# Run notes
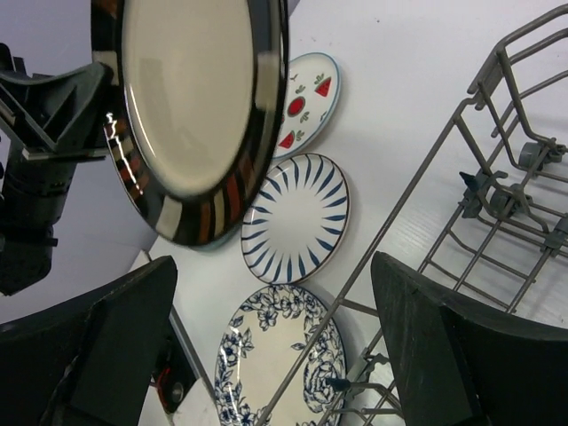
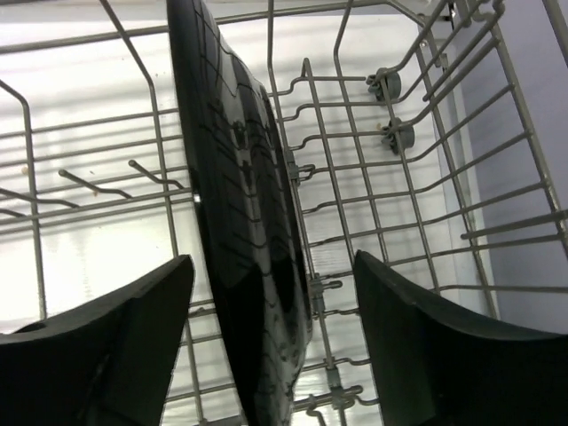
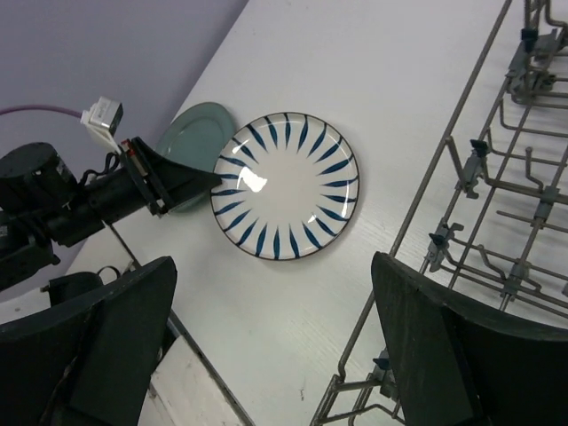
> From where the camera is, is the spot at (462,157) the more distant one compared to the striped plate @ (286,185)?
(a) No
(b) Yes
a
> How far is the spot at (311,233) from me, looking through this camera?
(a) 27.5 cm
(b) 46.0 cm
b
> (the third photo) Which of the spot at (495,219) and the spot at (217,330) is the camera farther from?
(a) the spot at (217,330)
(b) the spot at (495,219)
a
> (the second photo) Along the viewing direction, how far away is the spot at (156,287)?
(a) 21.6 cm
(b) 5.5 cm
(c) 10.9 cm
c
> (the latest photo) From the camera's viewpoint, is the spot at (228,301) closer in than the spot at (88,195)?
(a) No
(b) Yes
a
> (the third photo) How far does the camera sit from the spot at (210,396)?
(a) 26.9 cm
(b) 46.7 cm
b
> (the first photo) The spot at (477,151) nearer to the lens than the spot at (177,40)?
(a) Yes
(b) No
b
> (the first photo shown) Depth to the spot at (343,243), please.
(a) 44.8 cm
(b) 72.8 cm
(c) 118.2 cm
a
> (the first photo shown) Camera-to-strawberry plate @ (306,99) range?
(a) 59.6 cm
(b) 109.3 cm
a
